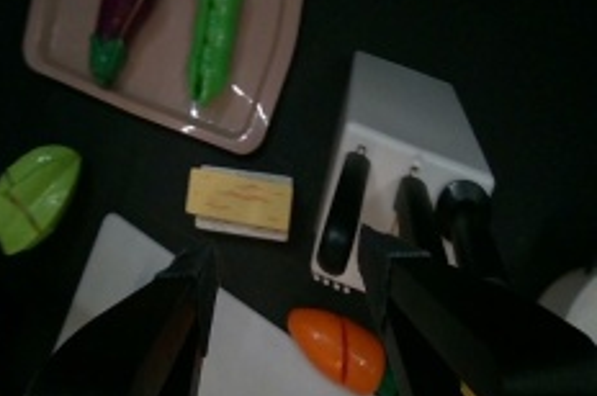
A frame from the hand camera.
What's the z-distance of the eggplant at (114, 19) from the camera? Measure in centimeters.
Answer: About 31.5 cm.
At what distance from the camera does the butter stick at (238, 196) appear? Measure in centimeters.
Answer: Close to 29.9 cm.
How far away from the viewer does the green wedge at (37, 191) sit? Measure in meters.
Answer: Somewhere near 0.313 m.
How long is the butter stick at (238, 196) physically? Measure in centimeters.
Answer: Estimated 7.9 cm.
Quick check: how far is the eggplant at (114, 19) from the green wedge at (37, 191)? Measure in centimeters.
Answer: roughly 11.8 cm
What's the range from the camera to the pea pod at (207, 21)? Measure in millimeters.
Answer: The pea pod at (207, 21) sits about 311 mm away.
